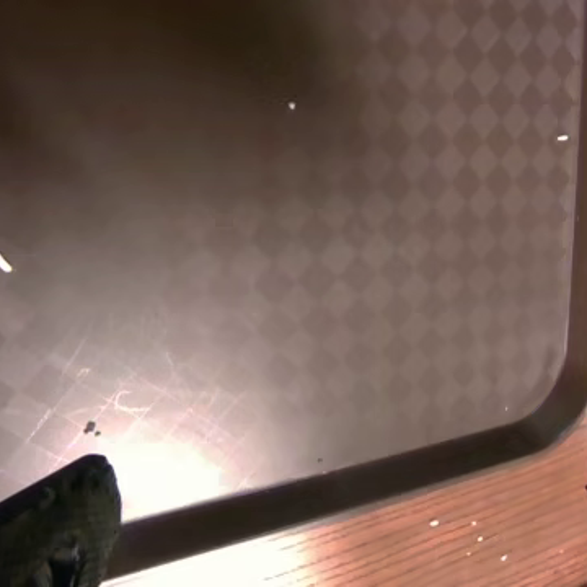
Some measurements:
State the gripper-frame displacement from the fingertips to the brown serving tray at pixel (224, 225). No need to be exact. Use a full sentence. Answer: To touch the brown serving tray, the robot must shift its gripper 46 mm to the left, 10 mm up and 111 mm forward.
